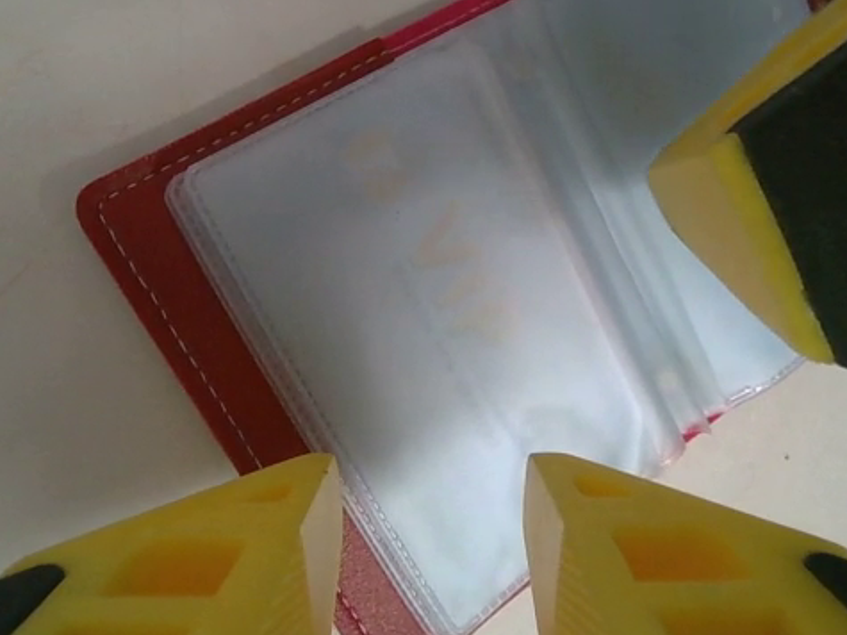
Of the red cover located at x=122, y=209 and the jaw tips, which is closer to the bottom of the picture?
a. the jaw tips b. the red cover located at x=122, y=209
a
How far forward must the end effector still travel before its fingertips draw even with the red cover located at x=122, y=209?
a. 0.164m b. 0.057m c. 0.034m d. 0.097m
c
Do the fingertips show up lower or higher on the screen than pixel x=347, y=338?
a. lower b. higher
a
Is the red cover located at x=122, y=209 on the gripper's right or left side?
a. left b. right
a
